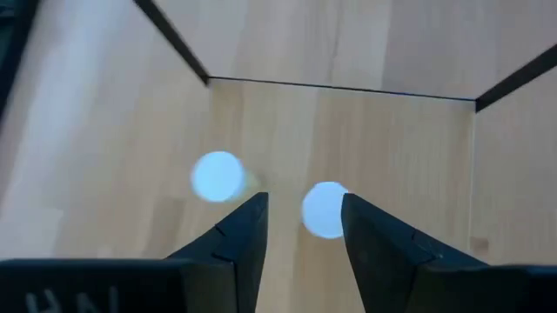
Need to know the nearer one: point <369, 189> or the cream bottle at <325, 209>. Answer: That's the cream bottle at <325, 209>.
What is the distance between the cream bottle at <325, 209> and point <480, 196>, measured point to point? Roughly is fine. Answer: That's roughly 0.17 m.
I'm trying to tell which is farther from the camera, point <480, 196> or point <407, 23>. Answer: Point <407, 23> is the more distant one.
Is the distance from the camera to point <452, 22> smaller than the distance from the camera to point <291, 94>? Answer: No
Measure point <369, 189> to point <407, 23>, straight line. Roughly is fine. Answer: Close to 0.17 m.
